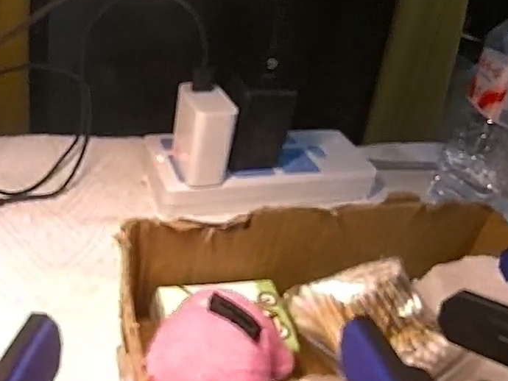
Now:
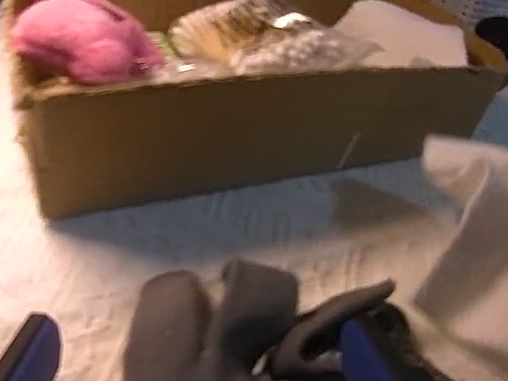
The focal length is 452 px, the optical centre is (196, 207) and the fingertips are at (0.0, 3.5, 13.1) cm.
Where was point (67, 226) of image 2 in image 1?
out of view
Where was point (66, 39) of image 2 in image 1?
out of view
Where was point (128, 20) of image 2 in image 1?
[264, 326]
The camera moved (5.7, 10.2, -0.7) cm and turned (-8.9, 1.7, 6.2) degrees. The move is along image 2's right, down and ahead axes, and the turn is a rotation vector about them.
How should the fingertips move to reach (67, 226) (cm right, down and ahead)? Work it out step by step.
In image 1: out of view, so can't triangulate
Estimated depth ≈ 18.6 cm
Right of the camera ≈ -5.5 cm
Down from the camera ≈ 0.8 cm
Offset = (right, down, depth) - fingertips = (-5.5, 0.8, 18.6) - (0.0, 3.5, 13.1) = (-5.5, -2.7, 5.5) cm
Would closing now pinch that exact spot? no
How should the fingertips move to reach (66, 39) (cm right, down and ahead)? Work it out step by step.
In image 1: out of view, so can't triangulate
Estimated depth ≈ 15.6 cm
Right of the camera ≈ -4.9 cm
Down from the camera ≈ -6.3 cm
Offset = (right, down, depth) - fingertips = (-4.9, -6.3, 15.6) - (0.0, 3.5, 13.1) = (-4.9, -9.8, 2.5) cm
Would closing now pinch that exact spot? no
